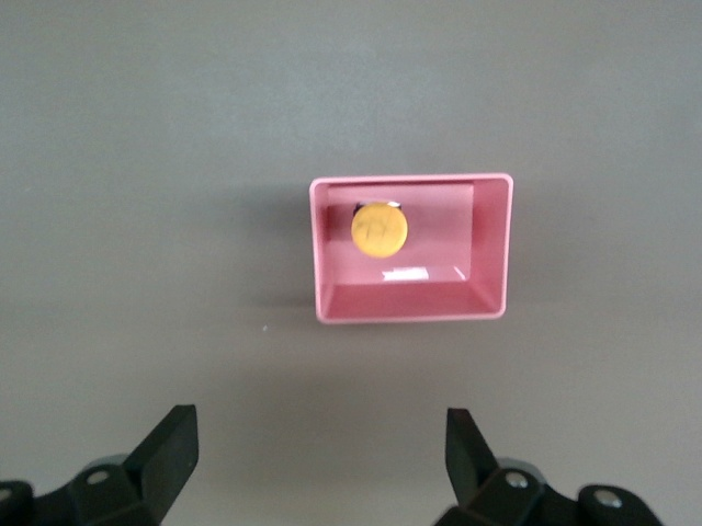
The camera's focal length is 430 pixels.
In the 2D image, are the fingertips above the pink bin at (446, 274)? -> No.
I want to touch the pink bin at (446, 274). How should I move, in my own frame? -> Right 9.8 centimeters, up 2.5 centimeters, forward 22.8 centimeters.
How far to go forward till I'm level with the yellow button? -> About 14.0 centimeters.
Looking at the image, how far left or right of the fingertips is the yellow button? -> Right 3.0 centimeters.
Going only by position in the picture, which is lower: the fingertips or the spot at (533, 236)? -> The fingertips.
